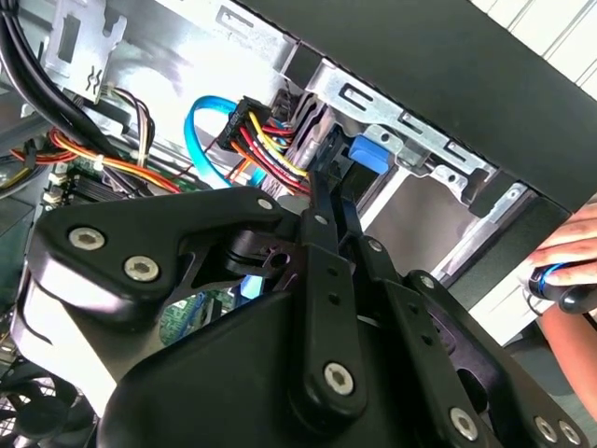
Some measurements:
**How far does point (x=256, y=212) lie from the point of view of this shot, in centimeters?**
10.9 cm

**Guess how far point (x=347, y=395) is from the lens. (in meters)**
0.063 m

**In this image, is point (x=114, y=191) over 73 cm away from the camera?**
No

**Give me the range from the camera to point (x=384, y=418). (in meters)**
0.070 m

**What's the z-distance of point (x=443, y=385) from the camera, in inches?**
2.9 in

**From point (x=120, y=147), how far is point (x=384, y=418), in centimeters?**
30.4 cm

